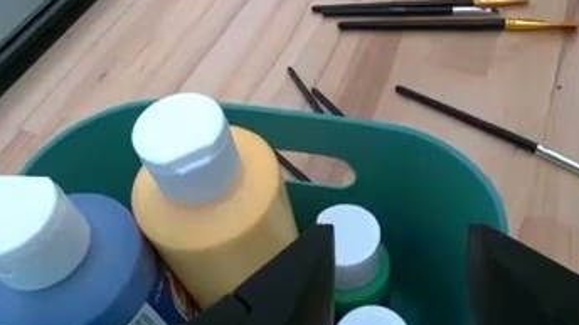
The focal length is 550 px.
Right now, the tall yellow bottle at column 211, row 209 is 80 millimeters from the gripper tips.
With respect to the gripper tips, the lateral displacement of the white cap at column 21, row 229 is 96 millimeters to the left.
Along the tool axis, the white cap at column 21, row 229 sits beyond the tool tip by 28 millimeters.
